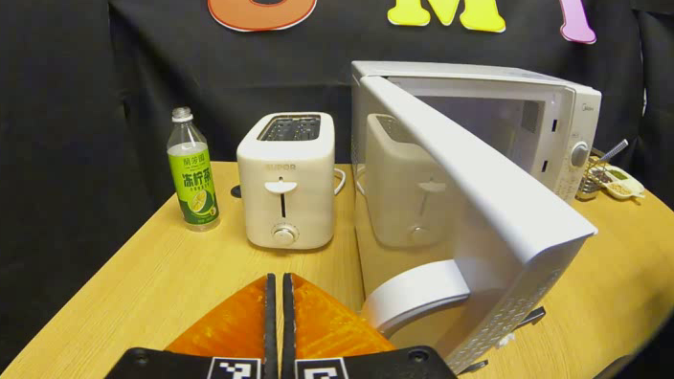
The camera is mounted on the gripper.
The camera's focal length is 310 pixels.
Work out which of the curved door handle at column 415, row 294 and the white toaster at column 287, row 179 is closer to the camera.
curved door handle
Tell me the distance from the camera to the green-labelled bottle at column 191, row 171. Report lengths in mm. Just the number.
378
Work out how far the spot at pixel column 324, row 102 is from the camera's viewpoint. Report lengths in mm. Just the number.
674
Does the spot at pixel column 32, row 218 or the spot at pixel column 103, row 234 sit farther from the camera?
spot at pixel column 103, row 234
